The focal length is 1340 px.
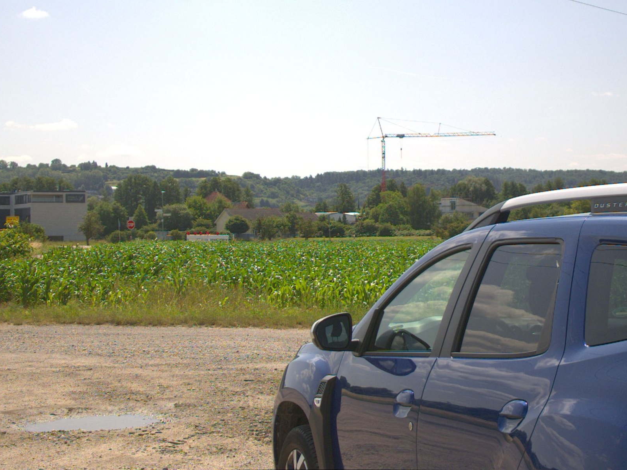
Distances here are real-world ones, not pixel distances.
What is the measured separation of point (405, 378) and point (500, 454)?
1081 mm

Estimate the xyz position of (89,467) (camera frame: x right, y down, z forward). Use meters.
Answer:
(-1.48, 1.53, 8.90)

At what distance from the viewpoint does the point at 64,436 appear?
406 inches

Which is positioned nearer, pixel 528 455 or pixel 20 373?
pixel 528 455

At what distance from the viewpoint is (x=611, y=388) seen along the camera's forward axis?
12.2ft

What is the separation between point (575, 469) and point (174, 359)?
12.5 metres

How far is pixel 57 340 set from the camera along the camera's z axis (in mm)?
18478

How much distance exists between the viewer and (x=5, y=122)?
135ft

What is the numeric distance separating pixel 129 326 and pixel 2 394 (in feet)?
25.9

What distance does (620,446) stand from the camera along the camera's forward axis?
3533 millimetres

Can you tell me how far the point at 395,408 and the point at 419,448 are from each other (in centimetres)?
26

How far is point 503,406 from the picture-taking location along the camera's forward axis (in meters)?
4.30

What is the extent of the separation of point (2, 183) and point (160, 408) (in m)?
30.3

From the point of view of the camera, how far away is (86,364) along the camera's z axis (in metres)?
15.5

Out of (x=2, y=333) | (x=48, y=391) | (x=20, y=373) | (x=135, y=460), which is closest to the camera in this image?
(x=135, y=460)

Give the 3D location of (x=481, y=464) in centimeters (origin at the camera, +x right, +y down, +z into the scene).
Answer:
(54, 73, 428)

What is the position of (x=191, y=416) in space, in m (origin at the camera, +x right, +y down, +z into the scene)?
(-1.03, 1.53, 11.37)

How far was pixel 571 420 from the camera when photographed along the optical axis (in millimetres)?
3846

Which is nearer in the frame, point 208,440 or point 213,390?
point 208,440

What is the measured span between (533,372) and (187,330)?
51.9 feet

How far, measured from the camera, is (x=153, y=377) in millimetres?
14015

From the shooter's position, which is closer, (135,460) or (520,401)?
(520,401)

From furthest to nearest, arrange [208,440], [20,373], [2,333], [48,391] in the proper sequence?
[2,333]
[20,373]
[48,391]
[208,440]
